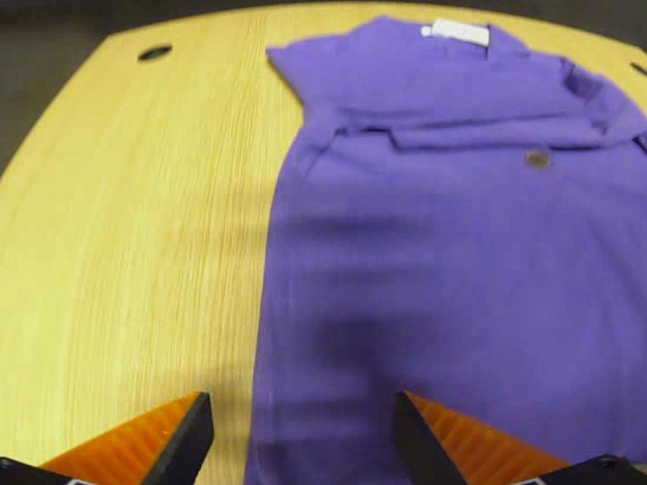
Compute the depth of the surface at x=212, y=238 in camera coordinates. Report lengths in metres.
0.266 metres

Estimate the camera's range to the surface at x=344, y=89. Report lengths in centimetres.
38.3 centimetres

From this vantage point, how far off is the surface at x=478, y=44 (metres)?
0.456 metres

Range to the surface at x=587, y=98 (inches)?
14.0 inches

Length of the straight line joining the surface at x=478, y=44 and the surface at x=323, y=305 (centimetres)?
49.8 centimetres

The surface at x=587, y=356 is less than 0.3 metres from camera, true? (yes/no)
yes

